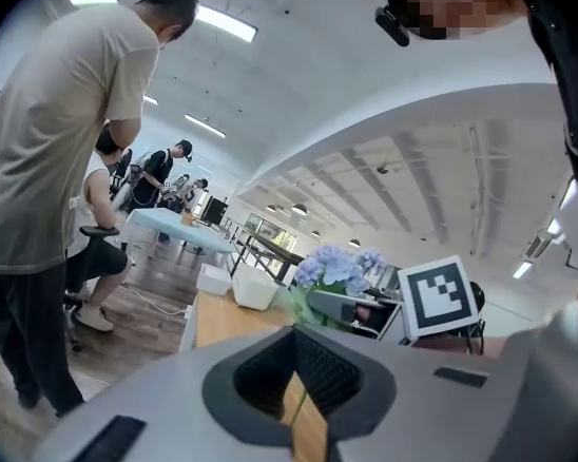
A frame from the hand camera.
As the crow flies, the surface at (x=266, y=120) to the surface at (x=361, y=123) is 12.1 feet.
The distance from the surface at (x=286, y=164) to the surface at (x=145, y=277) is 8.2 feet.
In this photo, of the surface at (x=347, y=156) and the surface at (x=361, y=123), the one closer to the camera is the surface at (x=361, y=123).
